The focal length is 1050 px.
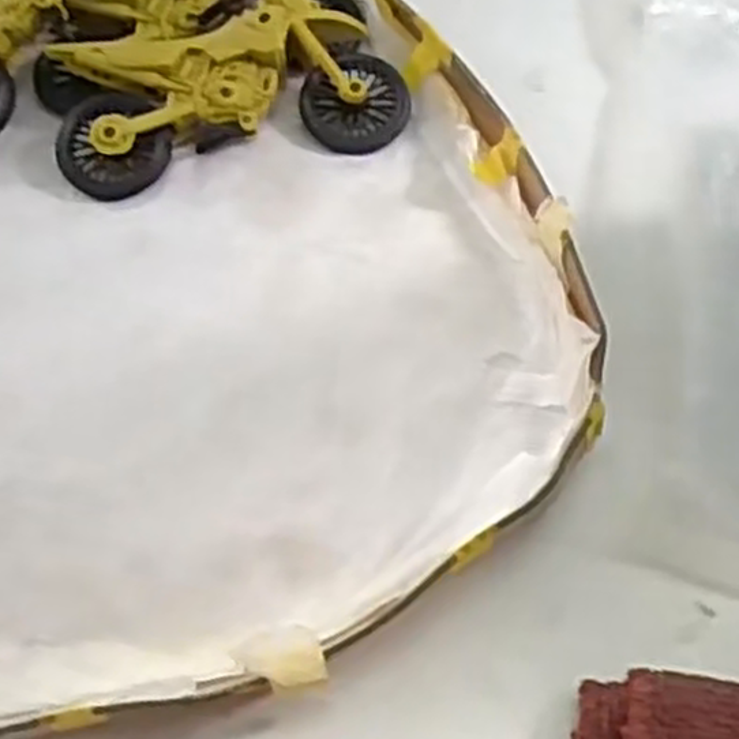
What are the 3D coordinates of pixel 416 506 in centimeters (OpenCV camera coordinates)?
(1.3, 3.6, 28.1)

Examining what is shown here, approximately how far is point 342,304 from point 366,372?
26 millimetres

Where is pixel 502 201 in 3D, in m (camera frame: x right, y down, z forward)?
(0.043, -0.054, 0.334)

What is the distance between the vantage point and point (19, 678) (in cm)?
26.5

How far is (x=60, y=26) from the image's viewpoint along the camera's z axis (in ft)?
1.21

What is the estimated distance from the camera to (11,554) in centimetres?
27.8

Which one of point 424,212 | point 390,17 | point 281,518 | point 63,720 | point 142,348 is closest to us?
point 63,720

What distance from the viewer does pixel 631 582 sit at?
0.890 feet

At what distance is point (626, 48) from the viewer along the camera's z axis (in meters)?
0.39

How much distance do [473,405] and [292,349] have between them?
0.06m

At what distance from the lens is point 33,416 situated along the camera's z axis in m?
0.30

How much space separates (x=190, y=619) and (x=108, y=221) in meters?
0.14

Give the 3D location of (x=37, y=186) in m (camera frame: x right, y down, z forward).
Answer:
(-0.113, -0.063, 0.361)

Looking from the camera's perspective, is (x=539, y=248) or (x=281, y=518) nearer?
(x=281, y=518)

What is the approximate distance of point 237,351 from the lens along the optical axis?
30.9cm

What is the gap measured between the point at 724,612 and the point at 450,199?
0.513 ft

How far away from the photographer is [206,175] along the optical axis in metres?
0.36

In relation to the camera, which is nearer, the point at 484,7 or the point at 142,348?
the point at 142,348

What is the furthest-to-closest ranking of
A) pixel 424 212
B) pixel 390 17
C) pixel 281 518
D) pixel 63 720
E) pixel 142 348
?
pixel 390 17 > pixel 424 212 > pixel 142 348 > pixel 281 518 > pixel 63 720

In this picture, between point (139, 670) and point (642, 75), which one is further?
point (642, 75)

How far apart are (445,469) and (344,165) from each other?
124mm

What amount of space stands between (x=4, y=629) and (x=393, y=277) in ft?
0.48

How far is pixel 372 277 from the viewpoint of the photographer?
325 mm
